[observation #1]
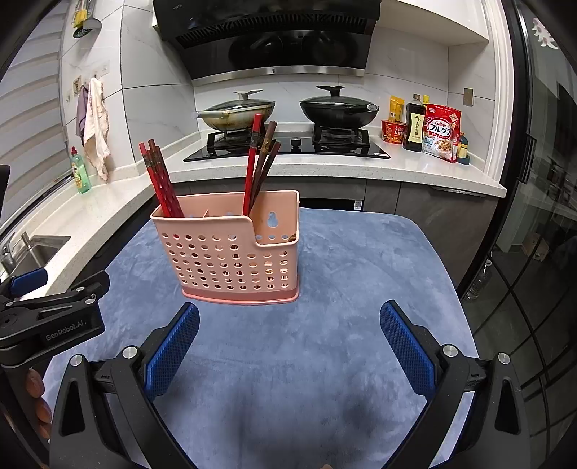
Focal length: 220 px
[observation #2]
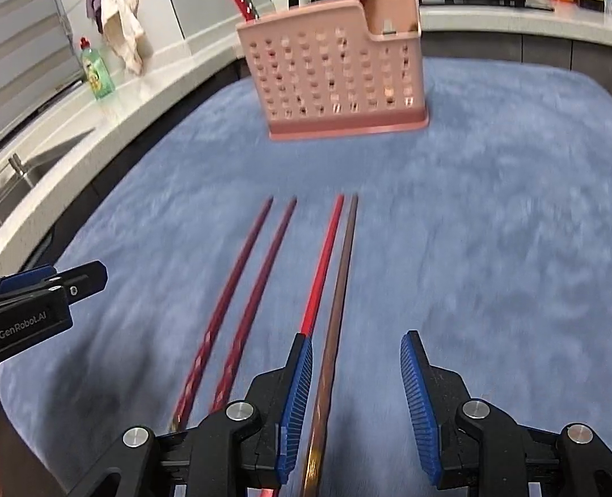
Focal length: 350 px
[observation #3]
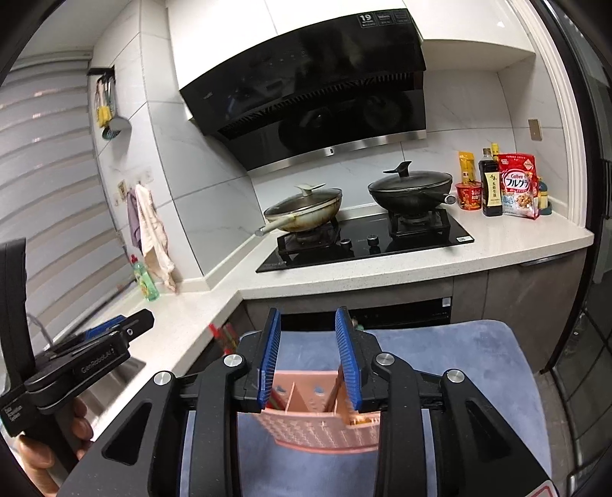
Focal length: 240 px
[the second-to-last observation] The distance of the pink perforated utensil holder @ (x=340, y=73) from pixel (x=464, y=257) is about 9 inches.
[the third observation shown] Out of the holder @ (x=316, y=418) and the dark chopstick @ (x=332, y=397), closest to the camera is the holder.
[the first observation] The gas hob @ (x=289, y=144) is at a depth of 32 inches.
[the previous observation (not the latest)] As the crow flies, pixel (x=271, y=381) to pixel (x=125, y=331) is 8 inches.
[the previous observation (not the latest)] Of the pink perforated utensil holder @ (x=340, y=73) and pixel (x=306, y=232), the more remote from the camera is the pink perforated utensil holder @ (x=340, y=73).
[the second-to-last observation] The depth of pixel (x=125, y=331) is 10 inches.
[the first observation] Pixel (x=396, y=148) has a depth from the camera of 33 inches.
